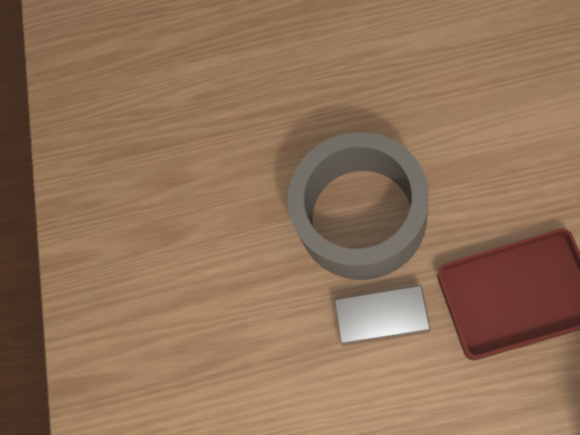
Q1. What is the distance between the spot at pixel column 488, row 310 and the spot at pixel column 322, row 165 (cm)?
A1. Approximately 15.8 cm.

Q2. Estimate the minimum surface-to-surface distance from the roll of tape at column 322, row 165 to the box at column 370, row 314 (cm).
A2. Approximately 1.3 cm.

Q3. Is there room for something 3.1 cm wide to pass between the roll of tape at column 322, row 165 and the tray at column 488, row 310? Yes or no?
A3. No.

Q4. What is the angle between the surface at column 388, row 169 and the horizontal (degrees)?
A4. Approximately 90 degrees.

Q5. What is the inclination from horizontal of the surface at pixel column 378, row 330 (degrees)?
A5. Approximately 0 degrees.

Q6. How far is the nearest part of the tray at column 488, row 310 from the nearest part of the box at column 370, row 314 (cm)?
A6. Approximately 1.4 cm.

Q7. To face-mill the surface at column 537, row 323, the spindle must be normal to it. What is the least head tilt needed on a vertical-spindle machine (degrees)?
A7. Approximately 0 degrees.

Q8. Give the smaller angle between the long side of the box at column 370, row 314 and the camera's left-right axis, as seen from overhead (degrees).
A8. Approximately 8 degrees.

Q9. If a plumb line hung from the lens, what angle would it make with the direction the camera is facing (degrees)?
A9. Approximately 20 degrees.

